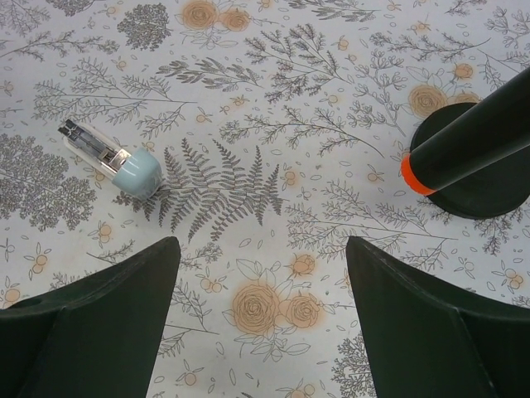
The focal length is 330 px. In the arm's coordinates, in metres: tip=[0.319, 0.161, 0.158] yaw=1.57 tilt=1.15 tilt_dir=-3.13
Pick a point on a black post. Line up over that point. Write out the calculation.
Black post: pixel (468, 161)
Spot straight below the gripper: (265, 269)
Gap right in the image ~ 0.123 m
Gap up in the image ~ 0.055 m
Image right, in the arm's axes = (cos(yaw), sin(yaw)) = (cos(1.57), sin(1.57)) = (0.001, 1.000)
Image up, in the arm's axes = (-sin(yaw), cos(yaw)) = (-1.000, 0.001)
Move = gap right * image right + gap up * image up = 0.123 * (0.001, 1.000) + 0.055 * (-1.000, 0.001) = (-0.055, 0.123) m
Target = tip + move = (0.319, 0.161) + (-0.055, 0.123) = (0.264, 0.284) m
Distance to move = sqrt((-0.055)**2 + 0.123**2) = 0.135 m
Lined up to begin with (within 0.02 m)? 0.135 >= 0.02, so no
